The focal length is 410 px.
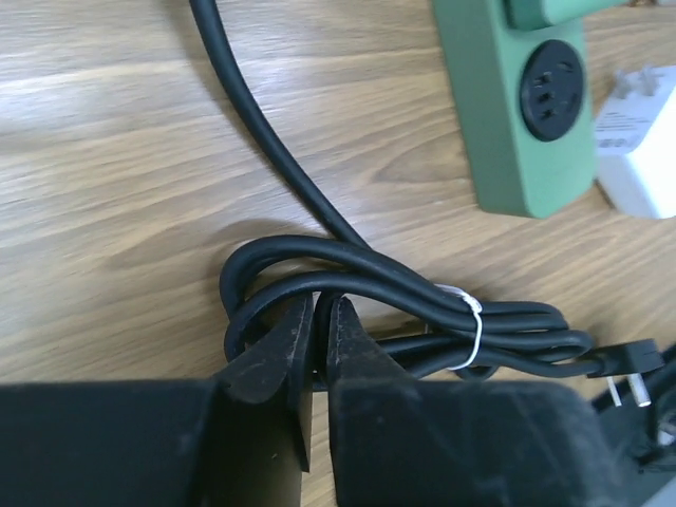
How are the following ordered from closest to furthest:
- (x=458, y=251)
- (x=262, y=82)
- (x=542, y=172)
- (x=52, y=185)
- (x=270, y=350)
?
(x=270, y=350) < (x=52, y=185) < (x=262, y=82) < (x=542, y=172) < (x=458, y=251)

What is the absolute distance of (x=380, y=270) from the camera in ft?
0.478

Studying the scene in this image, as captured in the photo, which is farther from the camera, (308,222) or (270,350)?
(308,222)

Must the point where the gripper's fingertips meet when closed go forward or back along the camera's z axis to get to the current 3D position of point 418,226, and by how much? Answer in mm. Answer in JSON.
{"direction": "forward", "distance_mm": 29}

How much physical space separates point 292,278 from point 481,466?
0.365 ft

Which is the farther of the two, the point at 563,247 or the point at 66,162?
the point at 563,247

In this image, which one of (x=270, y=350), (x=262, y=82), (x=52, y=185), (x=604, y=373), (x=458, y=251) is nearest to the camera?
(x=270, y=350)

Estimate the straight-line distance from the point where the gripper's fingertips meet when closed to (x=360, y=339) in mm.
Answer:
50

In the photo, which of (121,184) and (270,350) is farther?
(121,184)

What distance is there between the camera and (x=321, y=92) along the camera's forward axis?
0.145m

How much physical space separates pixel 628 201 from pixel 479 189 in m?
0.103

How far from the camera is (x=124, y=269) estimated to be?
0.420ft

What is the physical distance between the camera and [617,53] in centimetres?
21.5

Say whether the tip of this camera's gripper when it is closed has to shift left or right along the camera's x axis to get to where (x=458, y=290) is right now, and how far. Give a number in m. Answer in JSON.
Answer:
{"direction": "right", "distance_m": 0.055}

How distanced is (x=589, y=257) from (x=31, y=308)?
0.880 ft

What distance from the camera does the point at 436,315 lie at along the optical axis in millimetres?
156

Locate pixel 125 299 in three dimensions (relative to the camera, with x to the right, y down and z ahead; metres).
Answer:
(-0.068, 0.013, 0.130)

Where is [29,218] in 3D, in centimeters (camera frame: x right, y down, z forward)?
(-8.7, -1.1, 11.4)

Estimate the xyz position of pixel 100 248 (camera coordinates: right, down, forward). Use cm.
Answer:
(-7.2, -0.3, 12.4)

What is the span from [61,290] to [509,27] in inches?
6.62

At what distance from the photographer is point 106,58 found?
11.4cm

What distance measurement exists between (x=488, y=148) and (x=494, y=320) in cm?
7.0

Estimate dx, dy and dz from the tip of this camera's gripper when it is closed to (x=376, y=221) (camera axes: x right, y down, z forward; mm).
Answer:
(20, -32, 18)

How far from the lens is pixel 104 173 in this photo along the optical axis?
0.120 metres

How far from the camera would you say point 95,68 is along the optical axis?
0.372ft

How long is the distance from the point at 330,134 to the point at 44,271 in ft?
0.329

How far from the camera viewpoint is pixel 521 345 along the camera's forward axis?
17.4 cm
